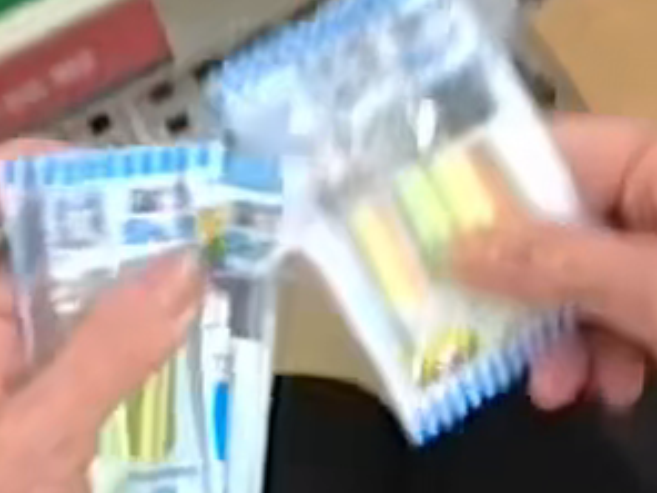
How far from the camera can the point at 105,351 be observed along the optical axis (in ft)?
1.255

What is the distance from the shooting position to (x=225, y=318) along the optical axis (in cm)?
39.8

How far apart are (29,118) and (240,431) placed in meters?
0.204

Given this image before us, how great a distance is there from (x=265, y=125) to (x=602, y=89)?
0.596 ft

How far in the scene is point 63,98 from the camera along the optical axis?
55.9cm

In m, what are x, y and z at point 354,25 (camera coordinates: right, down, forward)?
(0.006, -0.051, 0.392)

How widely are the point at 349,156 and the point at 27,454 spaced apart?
103mm

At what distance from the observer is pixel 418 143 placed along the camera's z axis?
15.48 inches

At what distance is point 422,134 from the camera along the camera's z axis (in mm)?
393

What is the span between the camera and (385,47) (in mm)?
393

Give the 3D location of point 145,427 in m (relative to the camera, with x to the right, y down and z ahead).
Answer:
(-0.044, 0.044, 0.405)

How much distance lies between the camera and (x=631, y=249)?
37.8 centimetres

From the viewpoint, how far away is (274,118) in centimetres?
39.8

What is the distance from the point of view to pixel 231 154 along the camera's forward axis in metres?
0.400

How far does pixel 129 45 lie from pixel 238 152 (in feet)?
0.552

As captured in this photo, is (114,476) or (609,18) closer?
(114,476)

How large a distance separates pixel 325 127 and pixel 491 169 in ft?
0.133

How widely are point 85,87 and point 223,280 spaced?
0.182 metres

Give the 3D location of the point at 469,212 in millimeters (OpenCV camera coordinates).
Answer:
(34, -8, 405)
